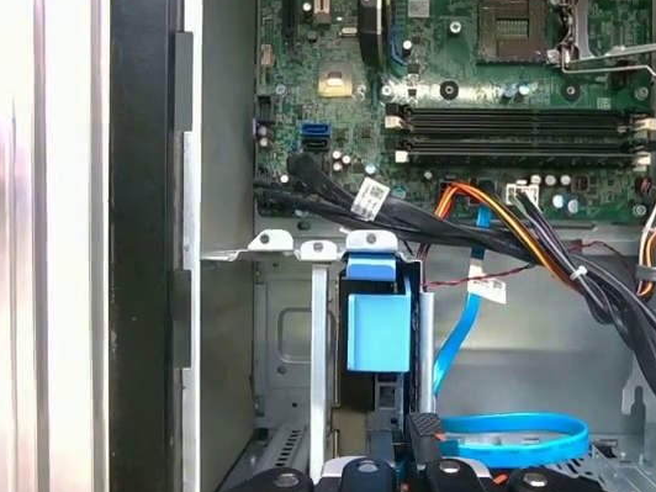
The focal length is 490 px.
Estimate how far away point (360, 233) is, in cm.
16.4
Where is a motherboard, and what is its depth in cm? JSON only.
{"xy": [411, 72], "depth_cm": 30.3}
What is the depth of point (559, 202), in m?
0.29
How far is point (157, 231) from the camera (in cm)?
15.1
